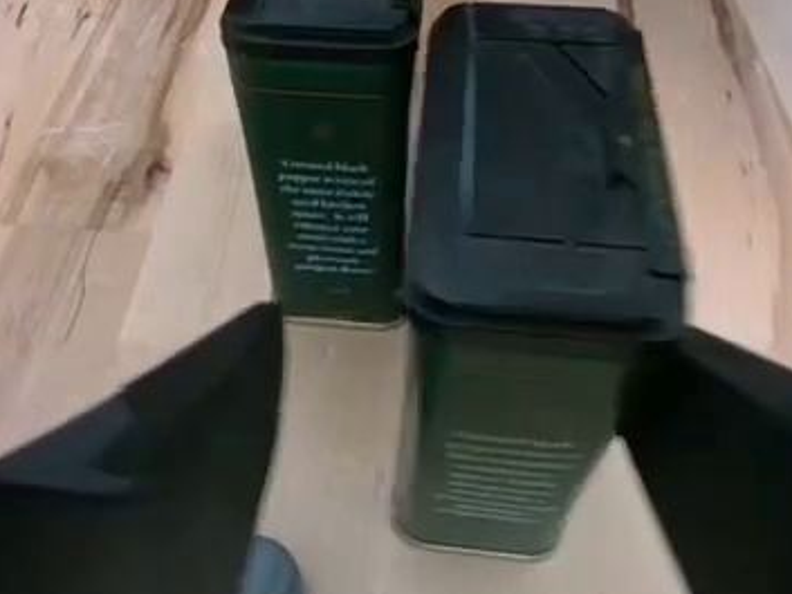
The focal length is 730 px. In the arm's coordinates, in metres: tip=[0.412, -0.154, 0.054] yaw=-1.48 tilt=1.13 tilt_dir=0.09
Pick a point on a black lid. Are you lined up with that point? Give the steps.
Black lid: at (541, 225)
Spot straight below the gripper: (428, 342)
Gap right in the image: about 0.011 m
Gap up in the image: about -0.006 m (as if seen from straight overhead; perspective puts the point's pixel above the landing spot)
Image right, in the arm's axes = (cos(yaw), sin(yaw)) = (cos(-1.48), sin(-1.48)) = (0.091, -0.996)
Image up, in the arm's axes = (-sin(yaw), cos(yaw)) = (0.996, 0.091)
Move = gap right * image right + gap up * image up = 0.011 * (0.091, -0.996) + (-0.006) * (0.996, 0.091) = (-0.005, -0.012) m
Goal = tip + move = (0.412, -0.154) + (-0.005, -0.012) = (0.407, -0.166) m
Distance to move = sqrt((-0.005)^2 + (-0.012)^2) = 0.013 m
Lined up (within 0.02 m)? 0.013 < 0.02, so yes
